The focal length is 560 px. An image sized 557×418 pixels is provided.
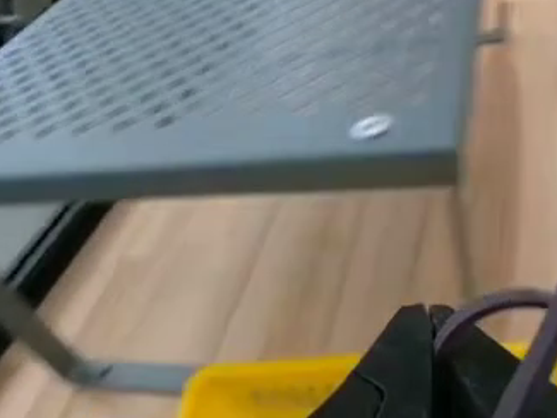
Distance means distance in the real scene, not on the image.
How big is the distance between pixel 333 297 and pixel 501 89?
0.642ft

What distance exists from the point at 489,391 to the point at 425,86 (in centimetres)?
10.2

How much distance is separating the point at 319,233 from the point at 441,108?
0.620ft

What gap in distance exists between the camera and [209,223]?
0.36 metres

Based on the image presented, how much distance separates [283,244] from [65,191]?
0.530 feet

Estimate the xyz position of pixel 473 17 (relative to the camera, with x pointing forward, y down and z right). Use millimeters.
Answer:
(172, -61, 62)

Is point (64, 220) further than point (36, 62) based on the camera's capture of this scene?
Yes

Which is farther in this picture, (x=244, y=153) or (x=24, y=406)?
(x=24, y=406)

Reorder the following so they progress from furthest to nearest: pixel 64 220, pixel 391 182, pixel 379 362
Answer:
pixel 64 220
pixel 391 182
pixel 379 362

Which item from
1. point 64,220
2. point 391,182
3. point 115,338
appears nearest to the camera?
point 391,182

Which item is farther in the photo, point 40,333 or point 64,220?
point 64,220

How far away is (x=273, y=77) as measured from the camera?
0.18 m

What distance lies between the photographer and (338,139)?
0.473 ft

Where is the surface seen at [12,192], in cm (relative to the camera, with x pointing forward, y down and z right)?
(19.1, -0.5, -8.2)

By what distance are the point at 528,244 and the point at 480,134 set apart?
10.0 centimetres

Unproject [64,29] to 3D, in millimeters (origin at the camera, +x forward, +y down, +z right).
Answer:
(271, -79, -93)

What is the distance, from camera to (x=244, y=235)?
34.5 centimetres

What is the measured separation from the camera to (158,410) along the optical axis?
27.3 cm

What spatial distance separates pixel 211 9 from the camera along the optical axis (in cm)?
24.0

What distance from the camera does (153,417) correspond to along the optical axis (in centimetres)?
27.1

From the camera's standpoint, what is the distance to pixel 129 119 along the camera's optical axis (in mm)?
189

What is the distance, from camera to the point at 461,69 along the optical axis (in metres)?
0.15

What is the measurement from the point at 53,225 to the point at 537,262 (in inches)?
11.70
